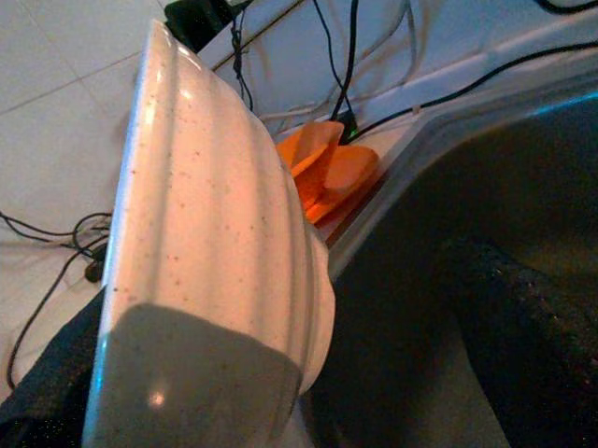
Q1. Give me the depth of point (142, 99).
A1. The depth is 2.6 inches.

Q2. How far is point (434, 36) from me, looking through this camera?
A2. It's 17.1 inches away.

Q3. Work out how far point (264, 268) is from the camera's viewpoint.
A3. I'd say 2.7 inches.

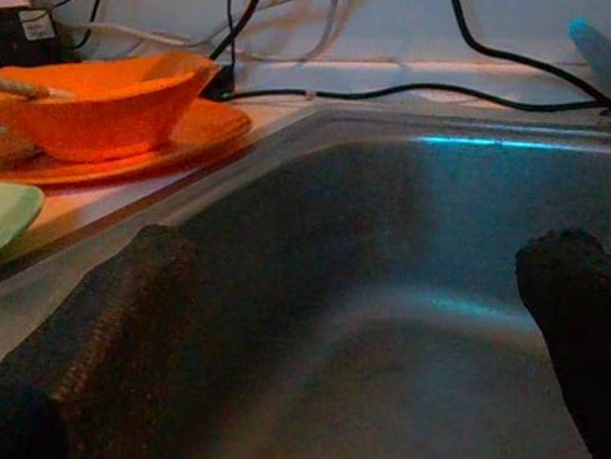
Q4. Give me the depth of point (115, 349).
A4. The depth is 2.6 inches.

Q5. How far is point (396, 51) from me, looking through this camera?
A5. It's 18.9 inches away.

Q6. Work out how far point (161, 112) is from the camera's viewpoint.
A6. I'd say 14.0 inches.

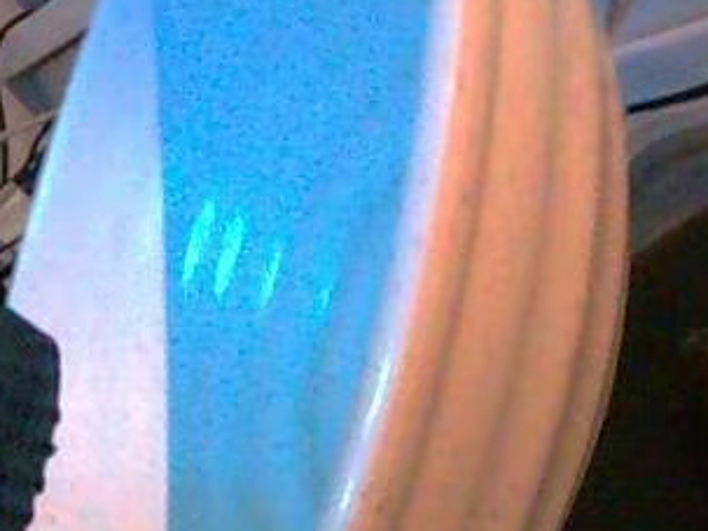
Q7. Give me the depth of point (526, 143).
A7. The depth is 2.9 inches.

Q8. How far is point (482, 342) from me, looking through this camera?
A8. It's 2.8 inches away.

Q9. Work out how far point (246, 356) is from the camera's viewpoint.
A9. I'd say 7.6 inches.

